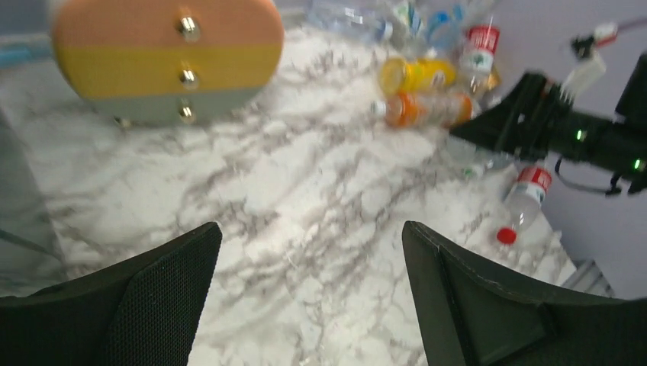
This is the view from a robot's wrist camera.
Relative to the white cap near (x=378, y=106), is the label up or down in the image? Up.
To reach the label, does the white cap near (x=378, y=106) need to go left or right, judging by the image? Right.
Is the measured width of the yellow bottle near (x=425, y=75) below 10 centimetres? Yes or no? Yes.
